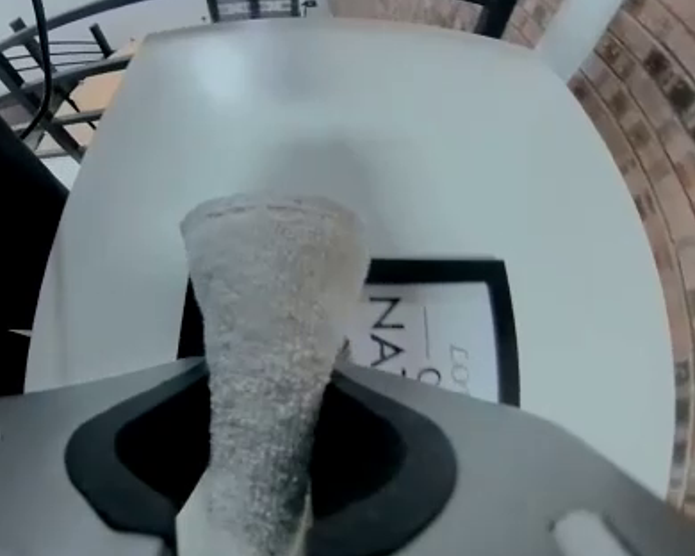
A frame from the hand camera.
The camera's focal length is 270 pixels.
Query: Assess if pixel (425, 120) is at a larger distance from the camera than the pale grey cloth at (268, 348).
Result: yep
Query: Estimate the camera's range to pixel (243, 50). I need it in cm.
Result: 21.3
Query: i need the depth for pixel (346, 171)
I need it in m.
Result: 0.191
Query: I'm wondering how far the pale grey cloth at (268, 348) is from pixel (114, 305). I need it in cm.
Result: 13.0
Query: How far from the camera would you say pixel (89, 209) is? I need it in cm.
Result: 14.0
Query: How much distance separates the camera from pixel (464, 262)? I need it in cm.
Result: 19.0
